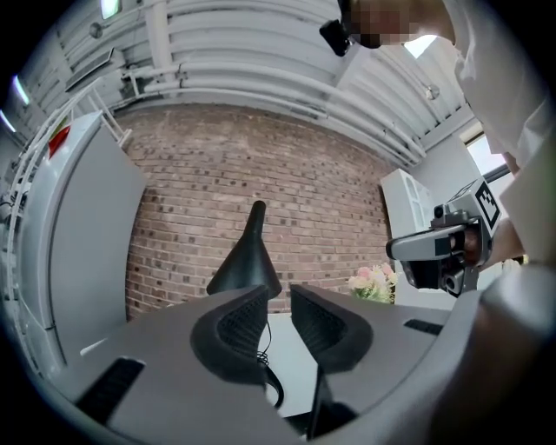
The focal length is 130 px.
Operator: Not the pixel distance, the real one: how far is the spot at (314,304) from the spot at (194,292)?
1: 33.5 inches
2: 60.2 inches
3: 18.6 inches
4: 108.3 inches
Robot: 1
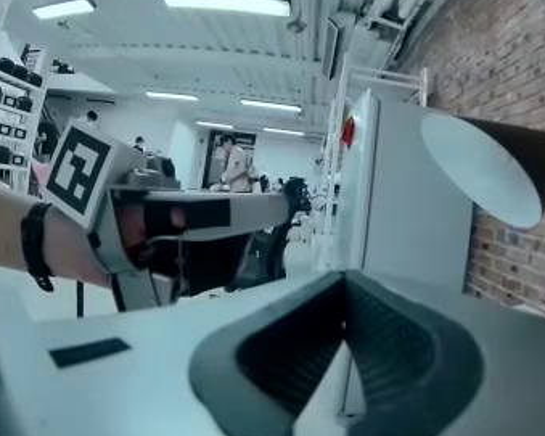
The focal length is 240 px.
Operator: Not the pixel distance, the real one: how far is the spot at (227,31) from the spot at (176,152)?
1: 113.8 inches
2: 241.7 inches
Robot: 1
